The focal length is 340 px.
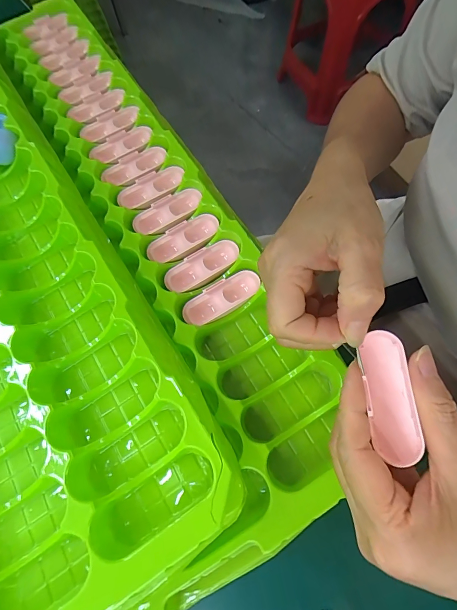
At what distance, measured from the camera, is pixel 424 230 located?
244 mm

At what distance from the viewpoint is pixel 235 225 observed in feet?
0.885

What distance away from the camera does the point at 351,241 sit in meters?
0.176

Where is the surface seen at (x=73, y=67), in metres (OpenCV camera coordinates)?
(-0.166, -0.254, 0.357)

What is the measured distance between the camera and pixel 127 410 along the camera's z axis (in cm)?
22.1

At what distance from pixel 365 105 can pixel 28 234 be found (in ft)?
0.997

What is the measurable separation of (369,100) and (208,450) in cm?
30.7

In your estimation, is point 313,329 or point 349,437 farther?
point 313,329

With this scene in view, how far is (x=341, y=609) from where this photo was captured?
0.640ft

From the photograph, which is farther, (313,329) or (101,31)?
(101,31)

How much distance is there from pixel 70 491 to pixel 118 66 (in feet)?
1.248

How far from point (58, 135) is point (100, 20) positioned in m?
1.348

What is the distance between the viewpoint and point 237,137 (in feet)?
4.214

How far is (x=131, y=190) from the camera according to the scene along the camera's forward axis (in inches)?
11.93

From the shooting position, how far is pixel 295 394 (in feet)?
0.801

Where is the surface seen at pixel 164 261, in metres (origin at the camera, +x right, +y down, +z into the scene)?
(-0.053, -0.036, 0.280)

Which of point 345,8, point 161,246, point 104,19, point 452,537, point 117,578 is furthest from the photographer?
point 104,19

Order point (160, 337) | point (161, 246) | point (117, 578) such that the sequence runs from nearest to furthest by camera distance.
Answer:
point (117, 578), point (160, 337), point (161, 246)

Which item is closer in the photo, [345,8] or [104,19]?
[345,8]

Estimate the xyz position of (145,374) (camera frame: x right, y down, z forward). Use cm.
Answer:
(-5.7, 4.8, 22.9)

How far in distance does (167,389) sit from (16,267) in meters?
0.160

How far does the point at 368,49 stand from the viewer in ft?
3.672

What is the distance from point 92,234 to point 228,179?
1.043 meters
